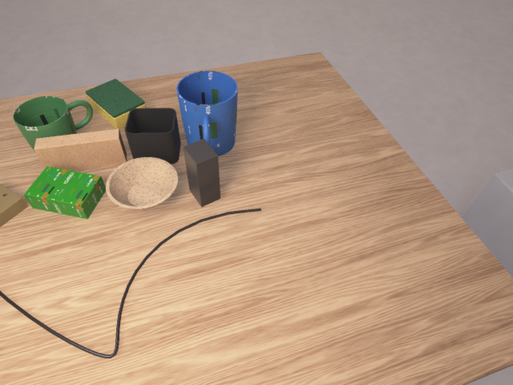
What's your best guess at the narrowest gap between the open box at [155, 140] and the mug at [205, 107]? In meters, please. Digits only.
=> 0.008
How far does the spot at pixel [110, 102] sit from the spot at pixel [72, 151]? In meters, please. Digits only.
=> 0.143
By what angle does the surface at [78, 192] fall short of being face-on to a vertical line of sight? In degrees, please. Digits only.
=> 0
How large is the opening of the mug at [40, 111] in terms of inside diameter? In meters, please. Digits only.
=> 0.080
